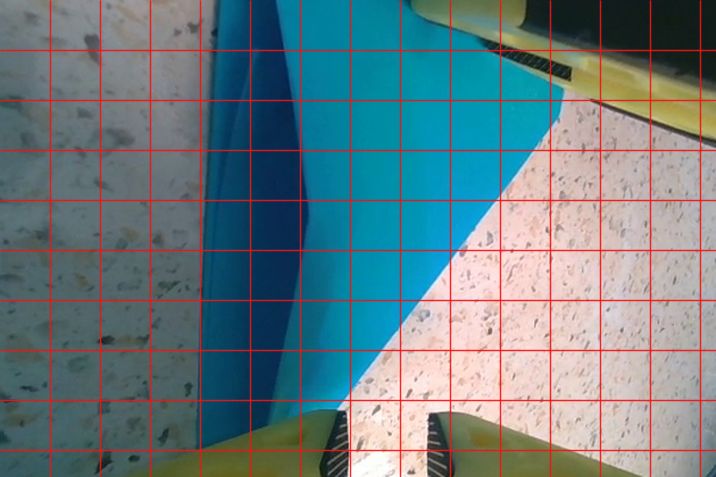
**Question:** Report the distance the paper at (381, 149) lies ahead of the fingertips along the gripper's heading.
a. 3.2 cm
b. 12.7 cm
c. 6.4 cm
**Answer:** a.

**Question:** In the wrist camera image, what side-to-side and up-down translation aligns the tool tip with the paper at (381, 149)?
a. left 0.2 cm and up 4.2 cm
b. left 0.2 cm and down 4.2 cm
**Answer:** a.

